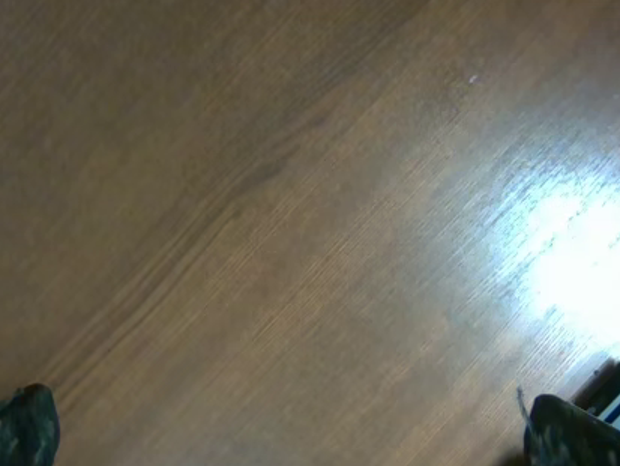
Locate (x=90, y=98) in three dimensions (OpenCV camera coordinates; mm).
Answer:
(-159, -98, 348)

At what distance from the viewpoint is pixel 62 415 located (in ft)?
1.221

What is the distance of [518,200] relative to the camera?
0.390 metres

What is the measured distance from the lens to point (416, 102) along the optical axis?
373 mm

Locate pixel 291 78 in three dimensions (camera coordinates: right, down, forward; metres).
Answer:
(-0.014, -0.114, 0.361)

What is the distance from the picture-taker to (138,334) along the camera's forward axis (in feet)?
1.217

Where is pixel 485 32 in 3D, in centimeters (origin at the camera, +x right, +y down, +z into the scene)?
(13.3, -15.2, 37.2)

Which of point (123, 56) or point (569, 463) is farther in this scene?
point (123, 56)

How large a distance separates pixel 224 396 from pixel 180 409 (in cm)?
3.6

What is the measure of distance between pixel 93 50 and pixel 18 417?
12.93 inches

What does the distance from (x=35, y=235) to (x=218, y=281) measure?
14.0cm

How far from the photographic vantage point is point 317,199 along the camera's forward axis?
1.225 feet

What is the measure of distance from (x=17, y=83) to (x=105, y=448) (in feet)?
0.935

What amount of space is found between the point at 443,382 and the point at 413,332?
0.165ft

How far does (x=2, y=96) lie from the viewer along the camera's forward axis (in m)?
0.342

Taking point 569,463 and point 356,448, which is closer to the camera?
point 569,463

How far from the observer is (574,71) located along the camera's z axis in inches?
15.07

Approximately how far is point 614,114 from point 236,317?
0.339 metres

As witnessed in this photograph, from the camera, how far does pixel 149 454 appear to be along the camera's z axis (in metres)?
0.383

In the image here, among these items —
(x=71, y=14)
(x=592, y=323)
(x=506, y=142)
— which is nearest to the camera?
(x=71, y=14)

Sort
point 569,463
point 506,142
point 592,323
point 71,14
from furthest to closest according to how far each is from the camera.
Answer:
point 592,323 > point 506,142 > point 71,14 > point 569,463

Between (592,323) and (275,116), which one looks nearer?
(275,116)

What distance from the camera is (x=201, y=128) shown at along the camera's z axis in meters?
0.359
